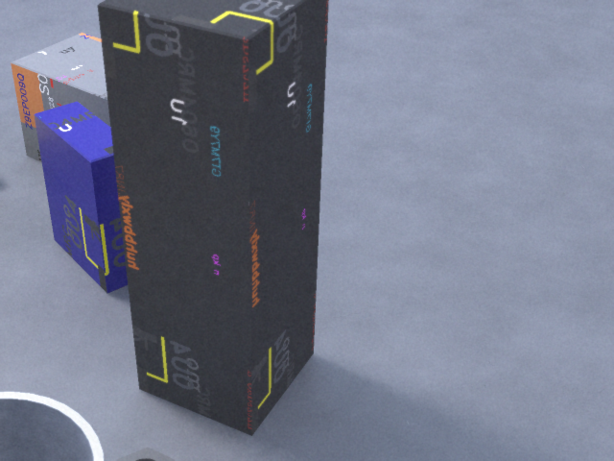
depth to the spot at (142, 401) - 44.5 centimeters
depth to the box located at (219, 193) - 35.7 centimeters
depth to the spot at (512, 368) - 47.2 centimeters
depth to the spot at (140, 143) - 36.3 centimeters
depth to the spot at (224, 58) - 32.2 centimeters
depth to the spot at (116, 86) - 35.4 centimeters
